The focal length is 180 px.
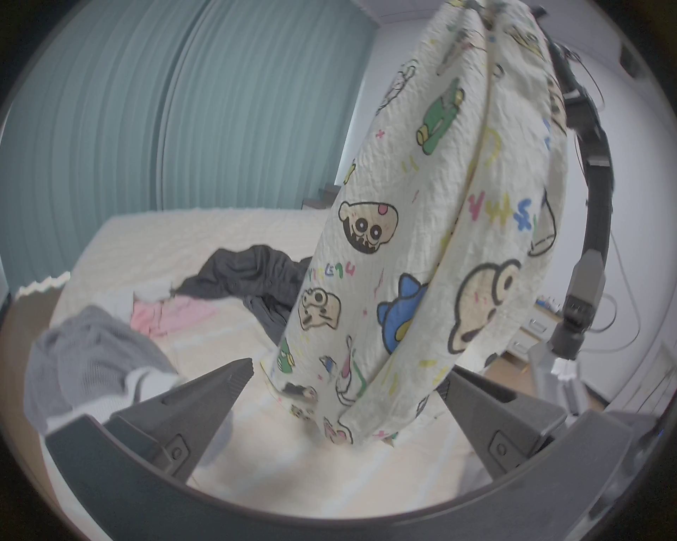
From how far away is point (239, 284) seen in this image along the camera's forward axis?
0.367m

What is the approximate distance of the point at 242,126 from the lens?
3.458 feet

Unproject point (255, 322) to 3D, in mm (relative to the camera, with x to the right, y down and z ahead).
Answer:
(-158, 100, 327)

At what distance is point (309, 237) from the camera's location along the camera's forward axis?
0.836 m

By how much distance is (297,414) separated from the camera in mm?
198

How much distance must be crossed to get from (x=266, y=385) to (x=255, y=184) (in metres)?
1.597

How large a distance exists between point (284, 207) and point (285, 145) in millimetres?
596

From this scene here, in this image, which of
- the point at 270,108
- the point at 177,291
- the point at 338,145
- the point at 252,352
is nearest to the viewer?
the point at 252,352

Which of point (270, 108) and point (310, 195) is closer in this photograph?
point (270, 108)

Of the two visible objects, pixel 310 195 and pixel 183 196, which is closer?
pixel 183 196

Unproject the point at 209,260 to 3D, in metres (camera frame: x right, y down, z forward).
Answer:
(-0.310, -0.024, 0.388)

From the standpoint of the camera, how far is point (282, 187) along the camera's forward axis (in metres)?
1.605

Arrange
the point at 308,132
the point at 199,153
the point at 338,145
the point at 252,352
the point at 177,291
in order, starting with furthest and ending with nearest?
the point at 338,145 → the point at 308,132 → the point at 199,153 → the point at 177,291 → the point at 252,352

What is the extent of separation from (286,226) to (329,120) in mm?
1443

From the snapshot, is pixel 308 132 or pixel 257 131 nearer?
pixel 257 131

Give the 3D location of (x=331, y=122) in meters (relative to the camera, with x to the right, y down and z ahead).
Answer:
(-0.060, -1.521, 1.556)

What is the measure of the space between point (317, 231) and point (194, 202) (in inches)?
40.01

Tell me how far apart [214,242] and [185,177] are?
36.75 inches

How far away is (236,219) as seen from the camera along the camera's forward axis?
84.1 centimetres

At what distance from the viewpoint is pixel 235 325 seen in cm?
30.4

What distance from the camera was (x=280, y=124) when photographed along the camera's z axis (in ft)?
4.074

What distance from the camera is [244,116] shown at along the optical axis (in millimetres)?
1018

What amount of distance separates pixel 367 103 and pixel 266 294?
86.89 inches
